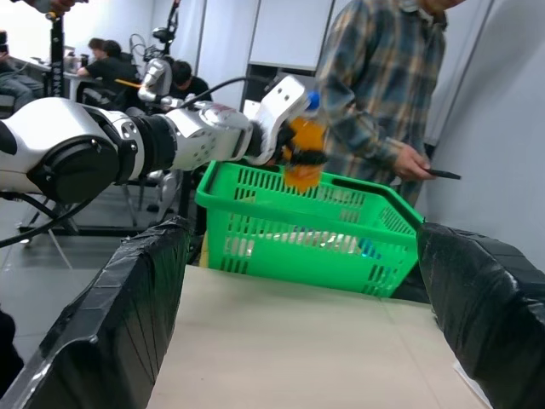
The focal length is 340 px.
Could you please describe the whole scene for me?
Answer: A white and black robot arm holds an orange item with a blue top over a green basket at the edge of a pale table. A person in a plaid shirt stands behind the basket with a dark object in one hand. Other people are sitting in the background of the room, and two black-wrapped gripper fingers frame the view.
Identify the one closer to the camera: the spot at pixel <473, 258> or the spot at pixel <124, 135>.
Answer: the spot at pixel <473, 258>
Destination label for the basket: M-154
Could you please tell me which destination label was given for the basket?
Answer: M-154
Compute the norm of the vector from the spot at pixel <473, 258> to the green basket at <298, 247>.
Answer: 455 mm
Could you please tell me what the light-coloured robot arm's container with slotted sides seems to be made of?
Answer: It seems to be plastic.
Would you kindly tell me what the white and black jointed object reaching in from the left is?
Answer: A robot arm.
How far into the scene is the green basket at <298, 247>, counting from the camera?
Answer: 525 mm
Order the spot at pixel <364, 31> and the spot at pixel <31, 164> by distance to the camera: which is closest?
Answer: the spot at pixel <31, 164>
